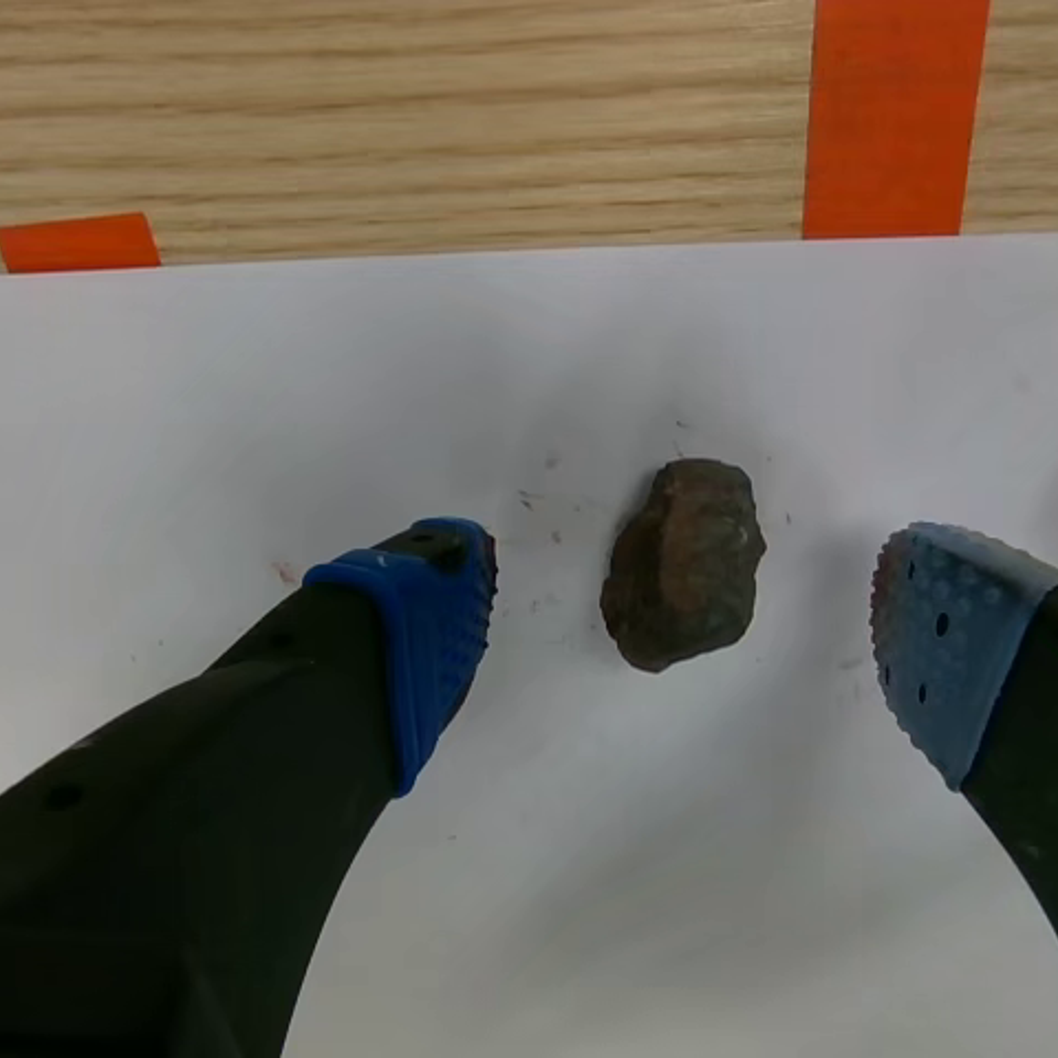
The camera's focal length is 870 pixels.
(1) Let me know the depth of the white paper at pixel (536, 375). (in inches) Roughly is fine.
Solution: 5 in
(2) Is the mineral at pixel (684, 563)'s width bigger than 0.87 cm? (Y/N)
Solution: Y
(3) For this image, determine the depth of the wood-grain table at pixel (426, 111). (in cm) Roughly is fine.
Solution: 11 cm
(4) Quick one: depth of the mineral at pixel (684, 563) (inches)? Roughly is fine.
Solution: 4 in
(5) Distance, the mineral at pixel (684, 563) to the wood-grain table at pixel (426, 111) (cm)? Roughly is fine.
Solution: 6 cm
